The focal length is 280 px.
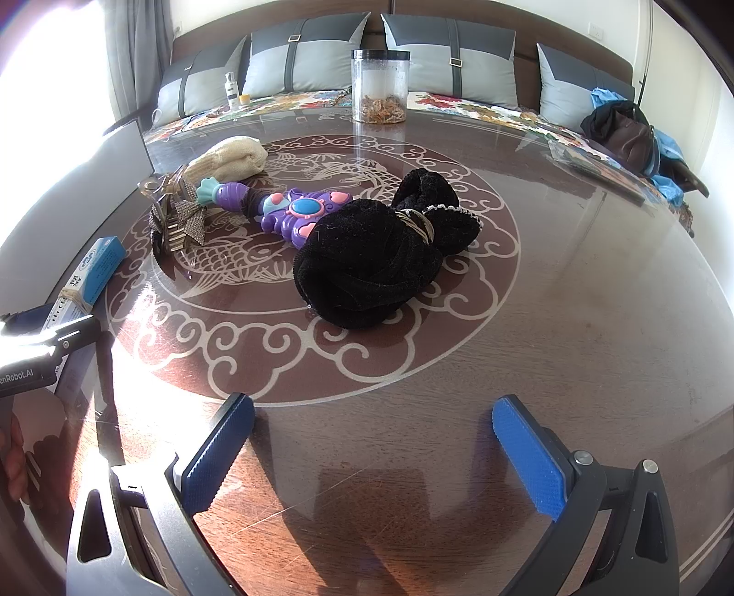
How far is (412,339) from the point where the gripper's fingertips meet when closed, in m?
0.030

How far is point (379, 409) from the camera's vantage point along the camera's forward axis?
0.370 feet

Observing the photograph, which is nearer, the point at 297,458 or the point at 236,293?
the point at 297,458

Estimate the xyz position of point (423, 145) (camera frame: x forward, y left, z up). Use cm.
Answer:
(28.3, -6.0, 19.6)

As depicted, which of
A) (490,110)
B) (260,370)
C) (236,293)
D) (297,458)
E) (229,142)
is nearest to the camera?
(297,458)

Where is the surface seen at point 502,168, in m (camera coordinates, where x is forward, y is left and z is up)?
(0.257, -0.144, 0.161)

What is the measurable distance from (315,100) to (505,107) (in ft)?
2.462

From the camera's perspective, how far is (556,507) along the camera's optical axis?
50mm

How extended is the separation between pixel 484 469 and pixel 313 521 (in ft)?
0.232

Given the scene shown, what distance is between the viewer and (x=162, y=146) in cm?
40.5

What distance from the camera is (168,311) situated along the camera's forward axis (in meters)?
0.142

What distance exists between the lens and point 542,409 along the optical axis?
0.358 feet

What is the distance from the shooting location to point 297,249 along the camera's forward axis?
6.72 inches

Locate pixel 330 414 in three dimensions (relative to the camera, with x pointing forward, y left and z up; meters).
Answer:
(0.111, 0.017, -0.042)

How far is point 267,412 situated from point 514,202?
0.794 ft

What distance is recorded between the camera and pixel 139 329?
13.4cm

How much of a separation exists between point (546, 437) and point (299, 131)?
415 mm

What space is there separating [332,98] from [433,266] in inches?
37.40

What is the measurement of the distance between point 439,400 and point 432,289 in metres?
0.062

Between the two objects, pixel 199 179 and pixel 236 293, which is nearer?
pixel 236 293

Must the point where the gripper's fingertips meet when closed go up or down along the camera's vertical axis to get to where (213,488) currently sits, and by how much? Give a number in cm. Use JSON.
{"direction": "down", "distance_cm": 1.9}

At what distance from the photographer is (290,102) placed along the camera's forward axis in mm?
751

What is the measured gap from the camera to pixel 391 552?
0.077 m

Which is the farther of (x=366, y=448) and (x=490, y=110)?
(x=490, y=110)

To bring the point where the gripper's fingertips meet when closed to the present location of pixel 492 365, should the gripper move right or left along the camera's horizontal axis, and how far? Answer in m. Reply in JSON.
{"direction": "right", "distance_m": 0.056}

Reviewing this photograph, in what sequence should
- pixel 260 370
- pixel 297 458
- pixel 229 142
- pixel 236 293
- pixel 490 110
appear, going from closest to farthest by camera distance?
pixel 297 458, pixel 260 370, pixel 236 293, pixel 229 142, pixel 490 110

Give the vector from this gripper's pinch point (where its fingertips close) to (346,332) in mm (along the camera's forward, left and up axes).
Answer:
(6, 13, 28)
